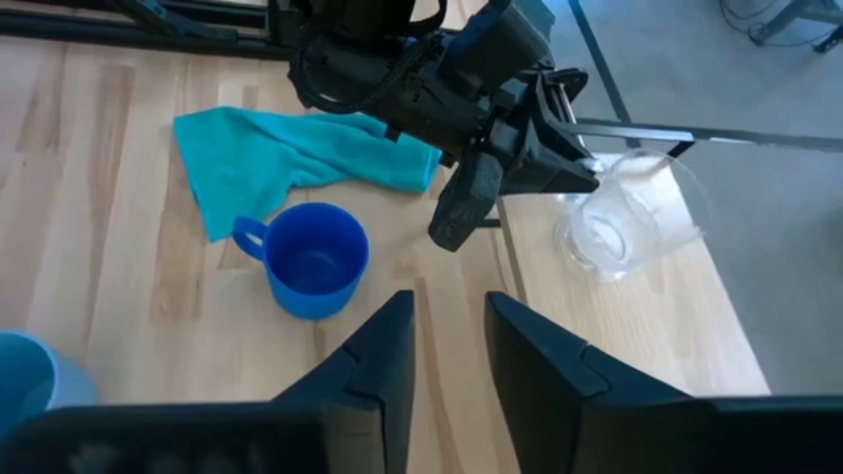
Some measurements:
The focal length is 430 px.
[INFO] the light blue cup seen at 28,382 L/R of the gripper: left
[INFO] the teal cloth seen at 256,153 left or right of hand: left
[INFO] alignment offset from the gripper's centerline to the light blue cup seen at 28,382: 30.4 centimetres left; 16.0 centimetres down
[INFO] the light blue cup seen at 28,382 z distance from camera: 31.9 centimetres
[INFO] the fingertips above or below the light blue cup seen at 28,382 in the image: above
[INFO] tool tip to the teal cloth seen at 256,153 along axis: 36.5 centimetres
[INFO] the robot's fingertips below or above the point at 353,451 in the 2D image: above
